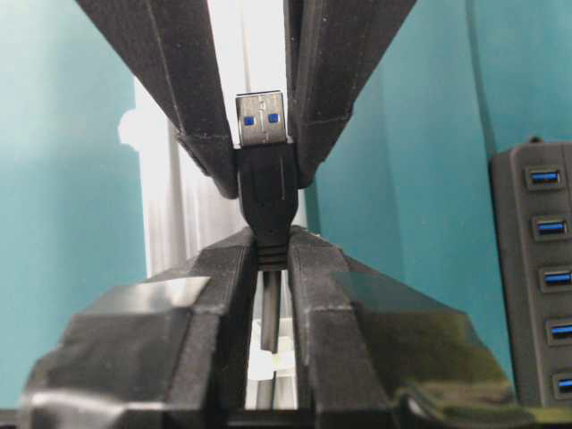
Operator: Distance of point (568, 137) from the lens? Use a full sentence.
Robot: The estimated depth of point (568, 137) from the camera is 263 mm.
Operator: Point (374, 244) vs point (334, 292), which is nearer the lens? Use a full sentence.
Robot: Looking at point (374, 244) and point (334, 292), what sits nearer the lens is point (334, 292).
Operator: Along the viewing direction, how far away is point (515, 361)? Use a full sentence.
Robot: Point (515, 361) appears at a camera distance of 243 mm.
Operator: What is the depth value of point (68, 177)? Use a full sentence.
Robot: From where the picture was taken, point (68, 177) is about 237 mm away.
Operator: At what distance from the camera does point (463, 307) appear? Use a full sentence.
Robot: From the viewpoint of this photo, point (463, 307) is 247 mm away.
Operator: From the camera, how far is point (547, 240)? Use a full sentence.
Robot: The distance between the camera and point (547, 240) comes out to 235 mm.
